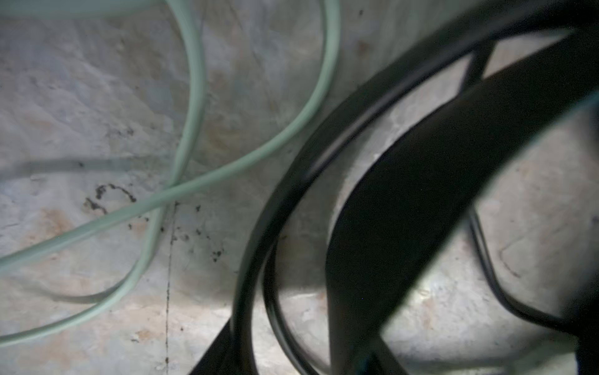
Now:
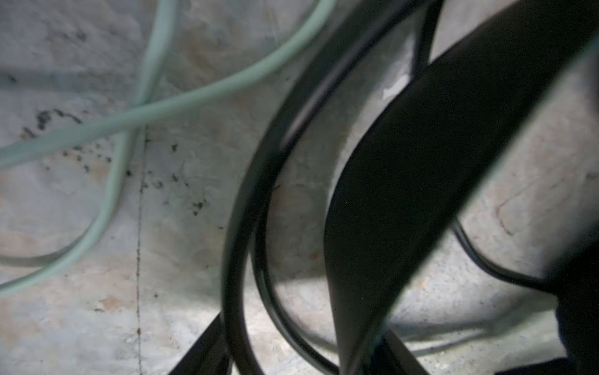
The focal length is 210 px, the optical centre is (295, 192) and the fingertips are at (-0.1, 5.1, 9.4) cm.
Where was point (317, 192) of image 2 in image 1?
[319, 240]
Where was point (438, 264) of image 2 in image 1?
[444, 304]
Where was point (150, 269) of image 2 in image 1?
[177, 306]
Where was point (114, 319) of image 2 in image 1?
[146, 348]
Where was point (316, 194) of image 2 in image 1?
[319, 242]
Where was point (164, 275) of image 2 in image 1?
[189, 311]
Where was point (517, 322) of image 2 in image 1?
[540, 363]
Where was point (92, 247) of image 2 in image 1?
[132, 288]
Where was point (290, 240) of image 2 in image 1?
[298, 282]
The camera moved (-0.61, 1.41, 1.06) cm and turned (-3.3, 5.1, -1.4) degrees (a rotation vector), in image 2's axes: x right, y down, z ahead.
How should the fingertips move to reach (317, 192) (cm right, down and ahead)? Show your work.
In image 1: (319, 240)
Lens distortion: small, but non-square pixels can throw off triangulation
Depth ≈ 7.9 cm
Right of the camera = (x - centre x) × depth / focal length = (317 - 295) × 7.9 / 210 = 0.8 cm
Down from the camera = (y - centre y) × depth / focal length = (192 - 192) × 7.9 / 210 = 0.0 cm
From the fingertips = (right, down, depth) - fingertips = (0.8, 0.0, 7.9) - (-0.1, 5.1, 9.4) = (0.9, -5.1, -1.5) cm
Between the fingers? no
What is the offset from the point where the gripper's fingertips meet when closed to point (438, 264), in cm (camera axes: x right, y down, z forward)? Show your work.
In image 1: (444, 304)
Lens distortion: small
Without the rotation = (444, 304) rotated by (3.3, -5.1, 1.4) degrees = (412, 286)
Disparity in x = 412 - 438 = -26 px
Pixels from centre = 412 - 295 = 117 px
Depth = (focal length × move right - pixels from centre × move ahead) / disparity = (210 × (-0.61) - 117 × 1.06) / (-26) = (-128.1 - 124.02) / (-26) = -252.12 / (-26) = 9.7 cm
Right of the camera ≈ 6.6 cm
Down from the camera ≈ 3.1 cm
From the fingertips = (right, down, depth) - fingertips = (6.6, 3.1, 9.7) - (-0.1, 5.1, 9.4) = (6.7, -2.0, 0.3) cm
Between the fingers? no
